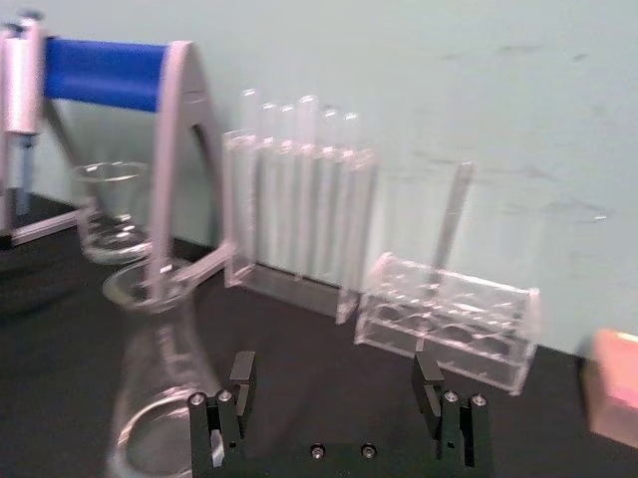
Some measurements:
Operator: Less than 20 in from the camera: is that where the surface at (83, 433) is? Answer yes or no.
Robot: yes
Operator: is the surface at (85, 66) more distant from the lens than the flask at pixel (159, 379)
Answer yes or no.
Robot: yes
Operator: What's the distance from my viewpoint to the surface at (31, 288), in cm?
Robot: 45.1
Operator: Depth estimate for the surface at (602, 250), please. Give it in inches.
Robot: 14.1
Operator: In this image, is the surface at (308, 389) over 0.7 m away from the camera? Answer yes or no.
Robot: no
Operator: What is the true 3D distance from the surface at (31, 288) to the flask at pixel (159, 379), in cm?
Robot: 32.8
